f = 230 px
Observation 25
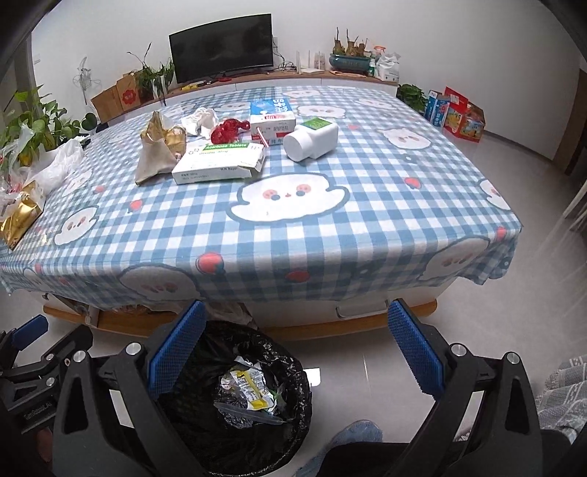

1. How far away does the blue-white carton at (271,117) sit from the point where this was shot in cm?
28.3
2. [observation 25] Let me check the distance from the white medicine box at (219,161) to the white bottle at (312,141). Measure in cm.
11.3
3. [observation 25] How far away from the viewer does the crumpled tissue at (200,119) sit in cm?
33.3
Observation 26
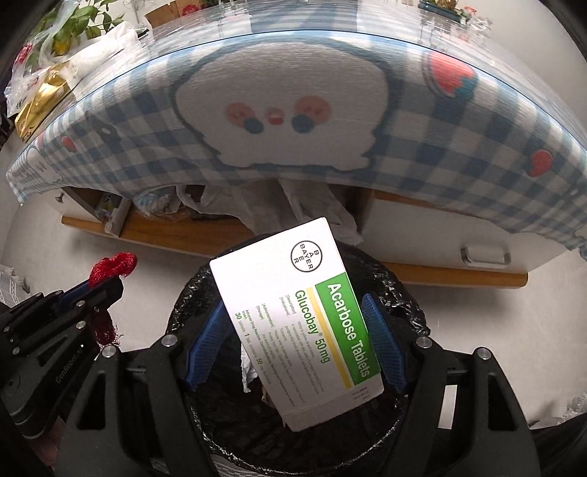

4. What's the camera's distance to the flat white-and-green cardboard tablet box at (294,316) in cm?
10.1
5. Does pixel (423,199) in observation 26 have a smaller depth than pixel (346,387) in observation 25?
Yes.
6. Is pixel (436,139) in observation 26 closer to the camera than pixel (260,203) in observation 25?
Yes.
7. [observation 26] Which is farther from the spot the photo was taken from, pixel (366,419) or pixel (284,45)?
pixel (366,419)
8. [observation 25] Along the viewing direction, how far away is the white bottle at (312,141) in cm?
25.7
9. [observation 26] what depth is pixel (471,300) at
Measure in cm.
43.9
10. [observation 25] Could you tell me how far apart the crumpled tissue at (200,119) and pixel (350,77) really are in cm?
136.4
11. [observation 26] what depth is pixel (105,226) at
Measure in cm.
35.4
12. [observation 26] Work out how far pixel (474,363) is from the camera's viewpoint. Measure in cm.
5.6
